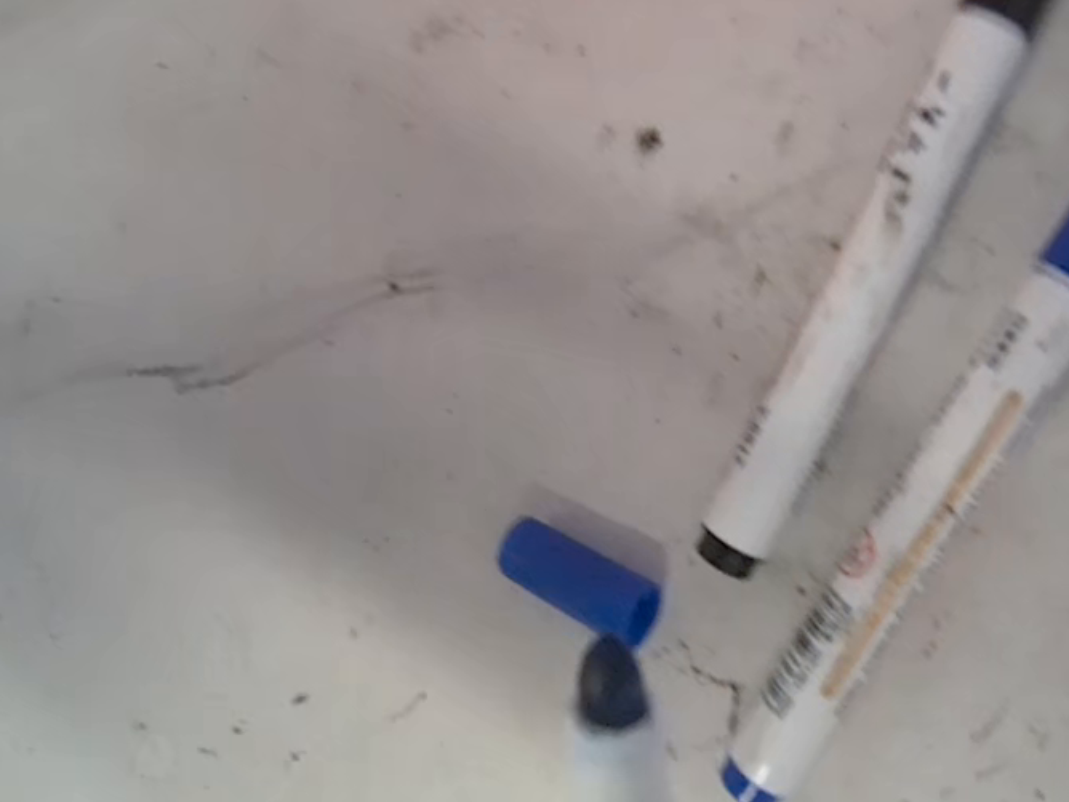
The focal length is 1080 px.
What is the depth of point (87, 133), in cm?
32.6
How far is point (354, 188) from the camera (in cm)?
27.0
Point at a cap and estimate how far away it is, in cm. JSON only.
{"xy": [586, 578], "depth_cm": 21.8}
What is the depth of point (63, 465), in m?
0.322
